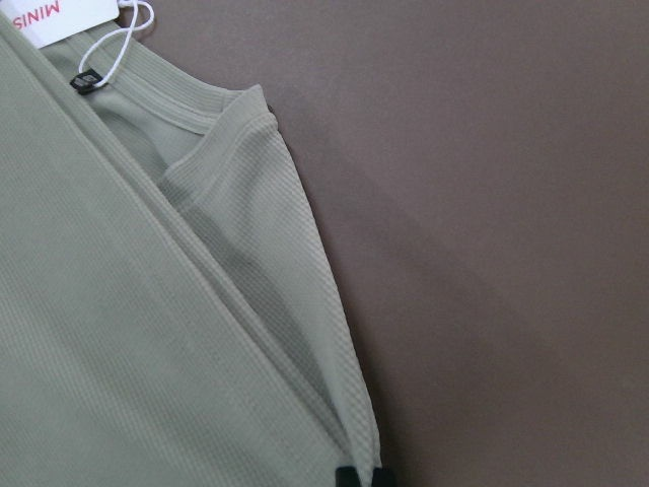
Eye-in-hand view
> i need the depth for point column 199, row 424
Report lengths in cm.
The camera is 18.4 centimeters from point column 199, row 424.
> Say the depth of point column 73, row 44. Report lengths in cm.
25.4 centimeters, roughly.
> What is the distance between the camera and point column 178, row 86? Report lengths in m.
Point column 178, row 86 sits about 0.239 meters away.
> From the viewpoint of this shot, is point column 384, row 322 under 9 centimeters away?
no
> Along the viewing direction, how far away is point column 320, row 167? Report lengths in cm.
21.7 centimeters from the camera.
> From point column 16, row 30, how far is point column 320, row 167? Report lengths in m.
About 0.189 meters.
